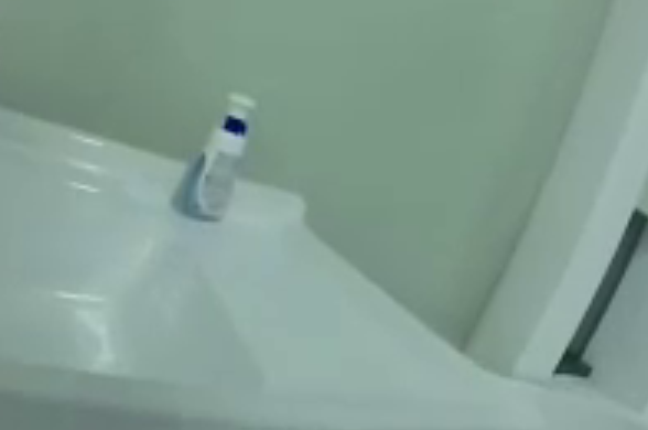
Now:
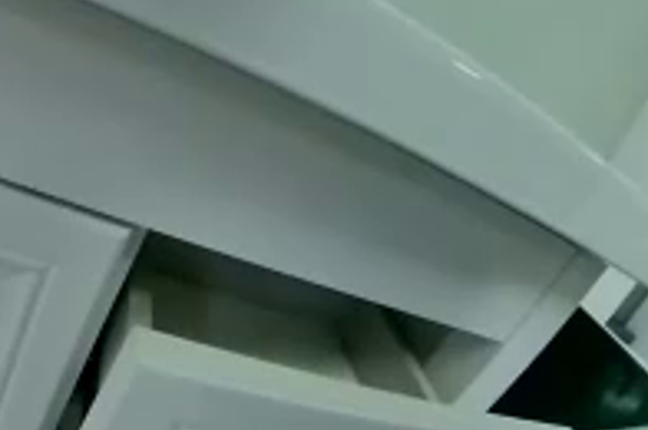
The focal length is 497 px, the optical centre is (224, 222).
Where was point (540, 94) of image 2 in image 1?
[445, 182]
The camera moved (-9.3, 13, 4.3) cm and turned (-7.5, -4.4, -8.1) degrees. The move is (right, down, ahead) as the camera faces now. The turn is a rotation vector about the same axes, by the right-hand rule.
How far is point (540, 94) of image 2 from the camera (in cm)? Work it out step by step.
Match in image 1: (445, 182)
Lens distortion: too large to triangulate
Depth by eye ≈ 96.1 cm
